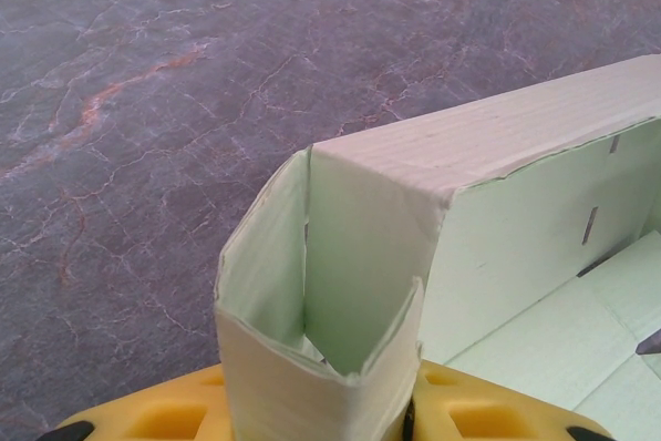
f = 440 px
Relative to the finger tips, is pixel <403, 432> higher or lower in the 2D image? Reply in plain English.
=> Pixel <403, 432> is lower in the 2D image.
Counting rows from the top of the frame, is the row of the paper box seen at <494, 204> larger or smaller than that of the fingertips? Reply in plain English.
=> The row number is smaller for the paper box seen at <494, 204>.
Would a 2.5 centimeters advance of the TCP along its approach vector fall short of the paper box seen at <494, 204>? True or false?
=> True
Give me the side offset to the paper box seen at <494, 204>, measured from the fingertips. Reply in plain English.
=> Centering the tool tip on the paper box seen at <494, 204> calls for a sideways translation of 2 inches right.
